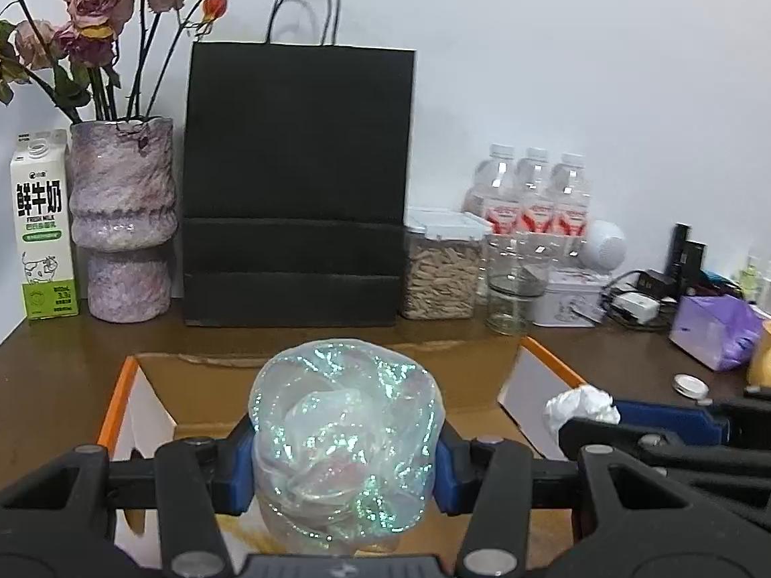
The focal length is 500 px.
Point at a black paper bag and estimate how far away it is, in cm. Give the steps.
Position in the image: (301, 189)
Edge pixels: (290, 327), (300, 44)
Apparent size = √((300 − 290)² + (327 − 44)²) = 283 px
Actual size ≈ 32.4 cm
Depth = focal length × actual size / apparent size = 500 × 32.4 / 283 = 57.2 cm
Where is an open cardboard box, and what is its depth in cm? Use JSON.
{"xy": [542, 384], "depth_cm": 38.5}
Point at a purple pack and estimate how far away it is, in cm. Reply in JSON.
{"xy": [716, 333], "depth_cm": 50.7}
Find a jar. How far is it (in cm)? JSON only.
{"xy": [441, 266], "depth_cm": 60.1}
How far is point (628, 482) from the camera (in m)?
0.08
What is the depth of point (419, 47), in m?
0.61
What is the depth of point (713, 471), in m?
0.10
